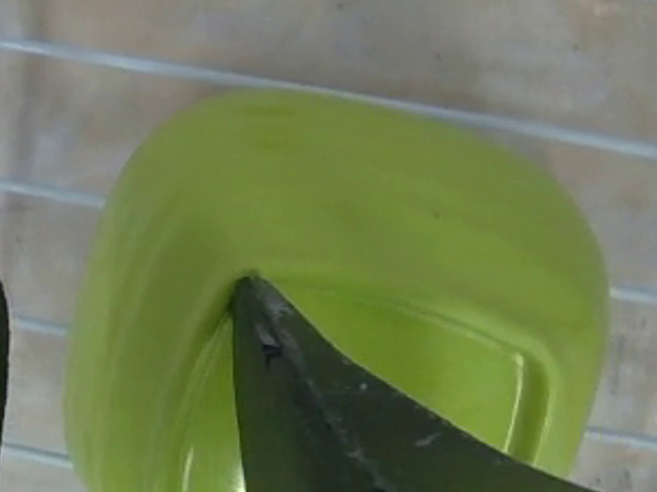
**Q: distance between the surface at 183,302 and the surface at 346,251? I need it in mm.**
~27mm

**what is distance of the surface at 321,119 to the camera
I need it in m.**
About 0.177m.

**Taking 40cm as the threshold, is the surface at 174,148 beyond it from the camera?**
No.

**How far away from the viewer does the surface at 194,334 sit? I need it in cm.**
Roughly 14.8cm.

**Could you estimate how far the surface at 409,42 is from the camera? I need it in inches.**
The surface at 409,42 sits about 8.5in away.

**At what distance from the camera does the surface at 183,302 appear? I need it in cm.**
Roughly 15.0cm.

